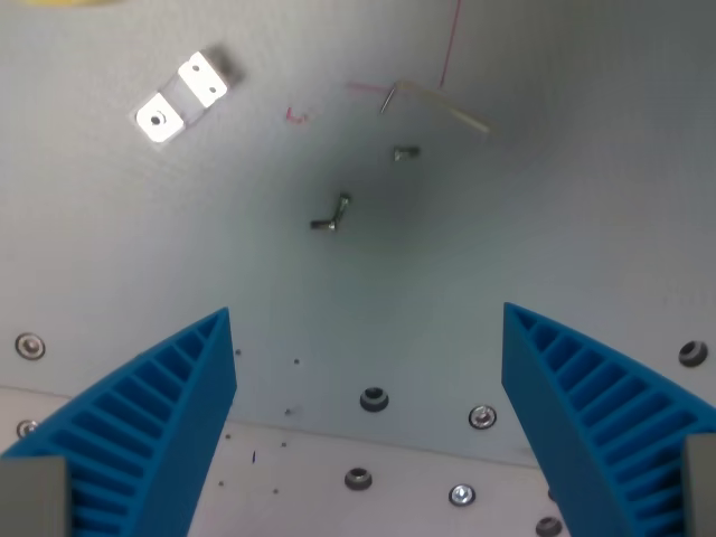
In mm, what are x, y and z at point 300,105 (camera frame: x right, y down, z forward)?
(-32, -89, 356)

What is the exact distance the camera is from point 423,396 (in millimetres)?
421

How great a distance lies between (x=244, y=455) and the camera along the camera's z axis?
435 millimetres

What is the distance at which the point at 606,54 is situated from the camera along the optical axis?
34.9cm

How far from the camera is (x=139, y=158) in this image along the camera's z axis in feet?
1.198

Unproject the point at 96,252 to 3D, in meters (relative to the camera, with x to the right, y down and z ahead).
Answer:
(-0.150, -0.013, 0.384)

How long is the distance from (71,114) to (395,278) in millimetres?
195

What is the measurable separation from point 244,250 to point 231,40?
11.2cm

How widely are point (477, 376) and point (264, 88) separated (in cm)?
21.0

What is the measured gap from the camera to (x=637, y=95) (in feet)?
1.172

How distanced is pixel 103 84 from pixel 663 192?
1.003 ft

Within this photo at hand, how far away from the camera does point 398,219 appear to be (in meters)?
0.380

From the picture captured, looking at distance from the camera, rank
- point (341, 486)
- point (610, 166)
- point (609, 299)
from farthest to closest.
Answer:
point (341, 486) → point (609, 299) → point (610, 166)

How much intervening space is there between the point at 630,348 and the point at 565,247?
81 millimetres

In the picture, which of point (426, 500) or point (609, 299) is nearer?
point (609, 299)

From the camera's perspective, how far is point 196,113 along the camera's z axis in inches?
13.36

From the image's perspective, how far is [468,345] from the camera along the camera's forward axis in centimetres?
40.9

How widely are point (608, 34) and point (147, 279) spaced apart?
281mm

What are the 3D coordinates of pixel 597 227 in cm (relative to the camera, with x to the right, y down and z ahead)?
(13.3, -2.7, 38.4)

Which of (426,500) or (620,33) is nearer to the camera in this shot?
(620,33)

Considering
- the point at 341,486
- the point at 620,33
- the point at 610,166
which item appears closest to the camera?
the point at 620,33

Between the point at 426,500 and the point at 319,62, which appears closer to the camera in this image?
the point at 319,62

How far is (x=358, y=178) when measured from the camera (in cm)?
37.1
